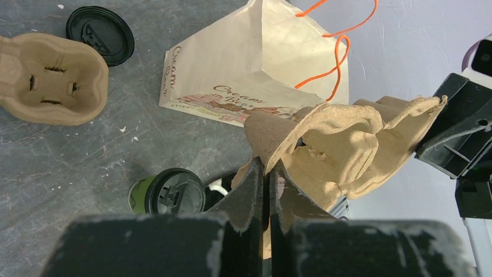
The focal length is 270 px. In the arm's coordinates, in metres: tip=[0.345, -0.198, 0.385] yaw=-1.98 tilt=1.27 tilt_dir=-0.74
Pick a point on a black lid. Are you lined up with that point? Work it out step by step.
Black lid: pixel (97, 28)
Where the gripper would land if it went straight down: (86, 183)
Offset right in the picture ~ -0.025 m (as if seen from straight overhead; perspective puts the point's pixel right of the landing spot)
Offset up in the picture ~ 0.237 m
Picture right, in the arm's axes = (cos(yaw), sin(yaw)) = (cos(-1.98), sin(-1.98)) = (-0.398, -0.917)
Picture up, in the arm's axes = (-sin(yaw), cos(yaw)) = (0.917, -0.398)
Move = offset right * picture right + offset up * picture up = -0.025 * (-0.398, -0.917) + 0.237 * (0.917, -0.398) = (0.227, -0.071) m
New position = tip + move = (0.345, -0.198) + (0.227, -0.071) = (0.572, -0.269) m
Distance to move = sqrt(0.227**2 + (-0.071)**2) = 0.238 m
Lined up (within 0.02 m)? 0.238 >= 0.02, so no
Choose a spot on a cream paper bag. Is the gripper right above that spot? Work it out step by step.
Cream paper bag: pixel (237, 66)
Where the gripper would land if it went straight down: (86, 183)
Offset right in the picture ~ 0.098 m
Offset up in the picture ~ 0.144 m
Picture right, in the arm's axes = (cos(yaw), sin(yaw)) = (cos(-1.98), sin(-1.98)) = (-0.398, -0.917)
Picture up, in the arm's axes = (-sin(yaw), cos(yaw)) = (0.917, -0.398)
Move = offset right * picture right + offset up * picture up = 0.098 * (-0.398, -0.917) + 0.144 * (0.917, -0.398) = (0.093, -0.147) m
New position = tip + move = (0.345, -0.198) + (0.093, -0.147) = (0.438, -0.345) m
Distance to move = sqrt(0.093**2 + (-0.147)**2) = 0.174 m
Lined up (within 0.02 m)? 0.174 >= 0.02, so no
